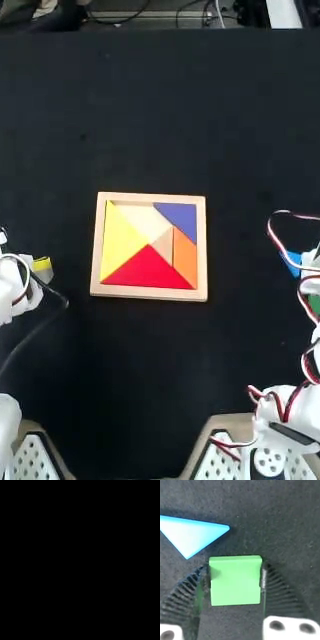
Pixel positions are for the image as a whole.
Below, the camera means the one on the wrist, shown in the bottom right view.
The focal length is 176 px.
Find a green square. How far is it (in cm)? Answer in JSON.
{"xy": [235, 581], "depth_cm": 11.6}
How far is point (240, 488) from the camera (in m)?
0.107
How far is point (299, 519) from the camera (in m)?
0.114
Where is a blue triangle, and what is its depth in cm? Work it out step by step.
Position in the image: (189, 534)
Edge pixels: (184, 557), (190, 520)
Apparent size = √((190 − 184)² + (557 − 520)²) = 37 px
True size ≈ 2.4 cm
Depth = focal length × true size ÷ apparent size = 176 × 2.4 ÷ 37 = 11.4 cm
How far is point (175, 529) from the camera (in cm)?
10.6
